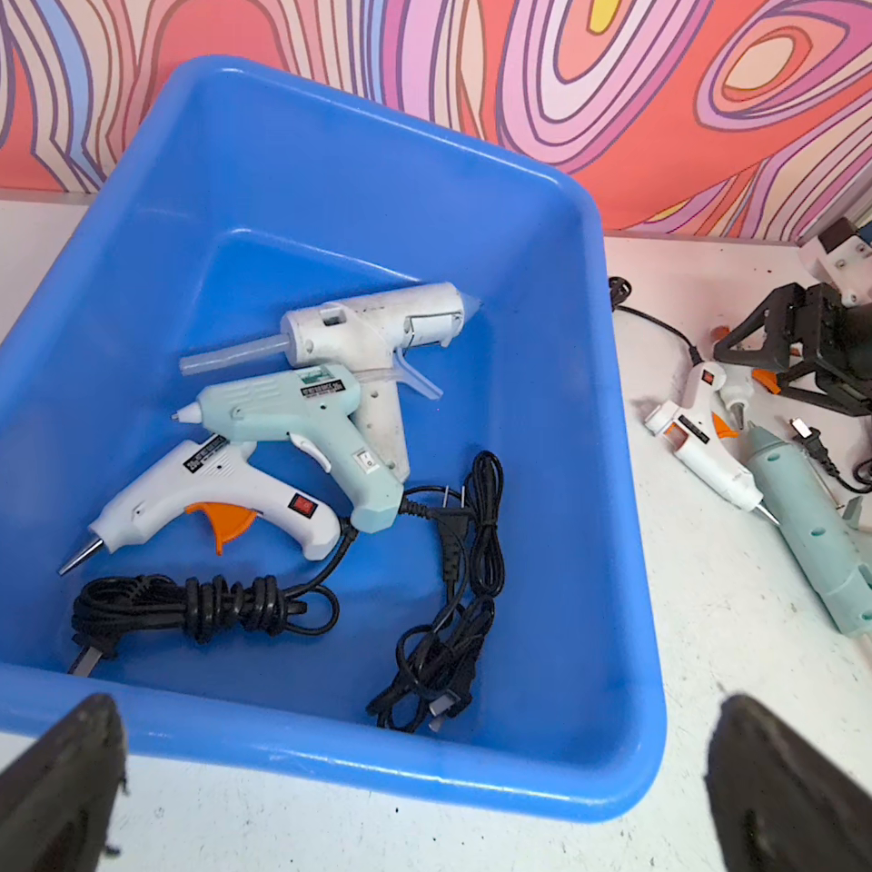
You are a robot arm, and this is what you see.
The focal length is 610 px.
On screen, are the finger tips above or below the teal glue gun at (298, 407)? below
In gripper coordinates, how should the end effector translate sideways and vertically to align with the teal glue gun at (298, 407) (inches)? 2.8 to the left / 3.6 down
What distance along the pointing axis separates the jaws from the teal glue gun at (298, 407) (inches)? 10.4
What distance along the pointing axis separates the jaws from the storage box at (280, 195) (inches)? 16.9
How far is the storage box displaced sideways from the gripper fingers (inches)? 4.1 to the left
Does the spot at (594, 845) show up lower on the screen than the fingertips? yes
